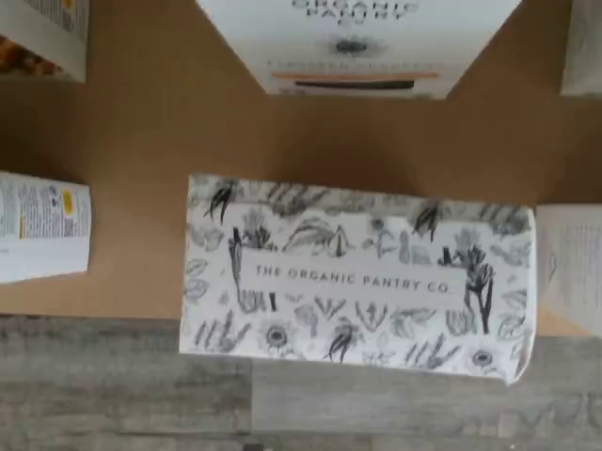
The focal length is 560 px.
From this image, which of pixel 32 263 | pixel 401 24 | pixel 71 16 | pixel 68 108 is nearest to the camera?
pixel 401 24

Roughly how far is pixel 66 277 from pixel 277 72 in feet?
0.672

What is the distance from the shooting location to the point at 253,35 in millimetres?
255

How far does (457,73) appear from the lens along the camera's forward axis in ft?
1.013

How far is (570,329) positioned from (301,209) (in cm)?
25.6

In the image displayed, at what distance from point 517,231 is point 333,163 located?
0.205m

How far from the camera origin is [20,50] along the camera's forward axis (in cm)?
33.6

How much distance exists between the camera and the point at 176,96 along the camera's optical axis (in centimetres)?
38.3

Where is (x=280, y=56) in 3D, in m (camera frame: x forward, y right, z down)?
(0.284, -0.014, -0.090)

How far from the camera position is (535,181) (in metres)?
0.370

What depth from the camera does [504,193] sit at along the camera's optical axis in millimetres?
372

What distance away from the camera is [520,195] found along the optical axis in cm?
37.1

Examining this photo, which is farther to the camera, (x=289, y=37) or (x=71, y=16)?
(x=71, y=16)

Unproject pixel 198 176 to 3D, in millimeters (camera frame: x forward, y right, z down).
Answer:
(202, -40, -21)

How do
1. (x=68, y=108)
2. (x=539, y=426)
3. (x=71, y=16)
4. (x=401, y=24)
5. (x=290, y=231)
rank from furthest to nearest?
(x=539, y=426) → (x=68, y=108) → (x=71, y=16) → (x=401, y=24) → (x=290, y=231)

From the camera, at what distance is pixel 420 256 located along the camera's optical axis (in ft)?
0.621

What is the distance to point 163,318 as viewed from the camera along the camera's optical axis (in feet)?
1.278

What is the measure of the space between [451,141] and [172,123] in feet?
0.610

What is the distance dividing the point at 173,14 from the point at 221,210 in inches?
9.36

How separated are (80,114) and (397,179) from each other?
0.219 metres

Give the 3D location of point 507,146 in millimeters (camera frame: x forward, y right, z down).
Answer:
(371, 129, -59)

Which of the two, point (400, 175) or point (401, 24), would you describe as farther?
point (400, 175)

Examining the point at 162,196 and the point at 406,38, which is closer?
the point at 406,38
